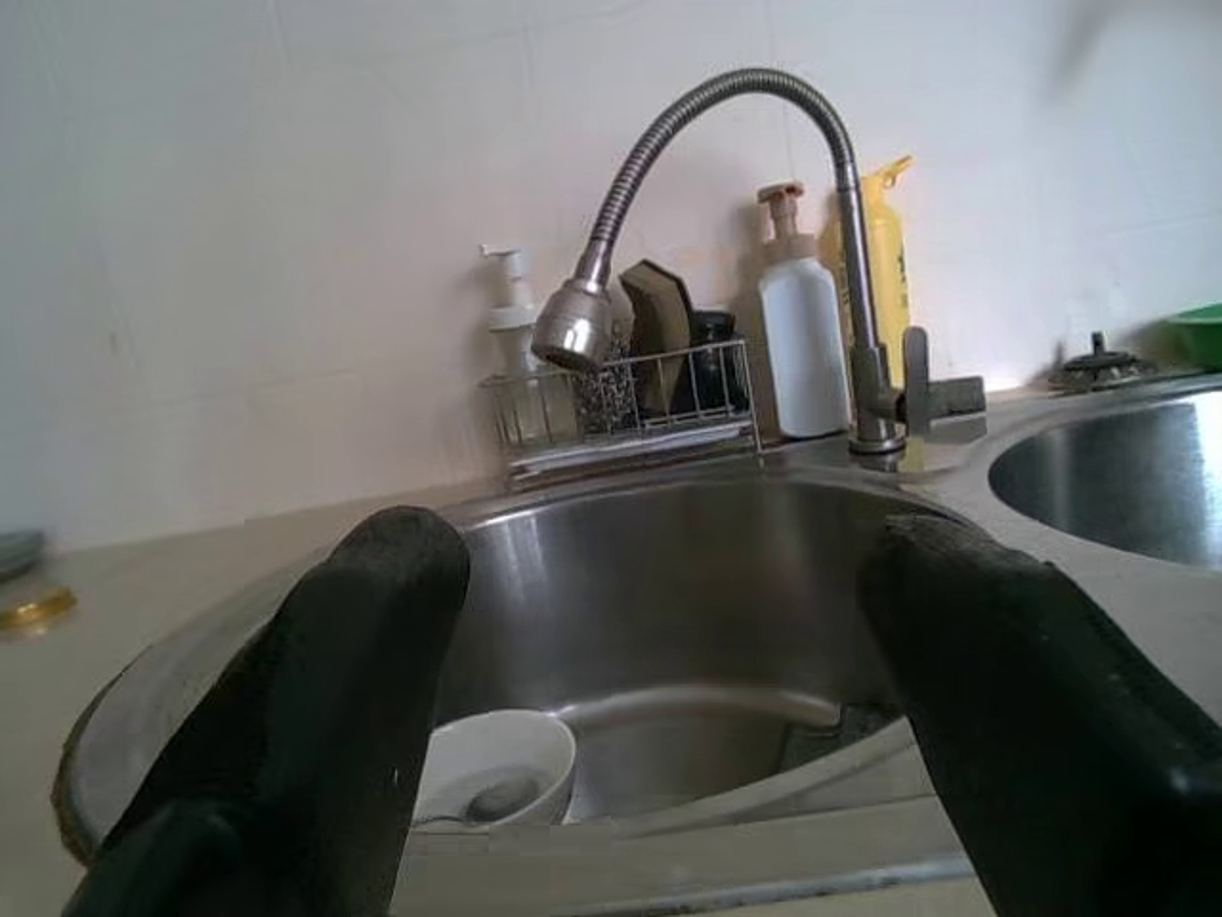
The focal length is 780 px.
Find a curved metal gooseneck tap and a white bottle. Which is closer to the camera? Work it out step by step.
Curved metal gooseneck tap: pixel (575, 323), depth ≈ 38.9 cm
White bottle: pixel (795, 285), depth ≈ 56.6 cm
Compare the depths: 38.9 < 56.6
Closer to the camera: curved metal gooseneck tap
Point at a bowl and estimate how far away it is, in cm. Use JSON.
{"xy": [499, 768], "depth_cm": 47.4}
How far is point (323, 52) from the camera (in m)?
0.597
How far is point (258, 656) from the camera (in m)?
0.067
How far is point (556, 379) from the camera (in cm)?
59.5
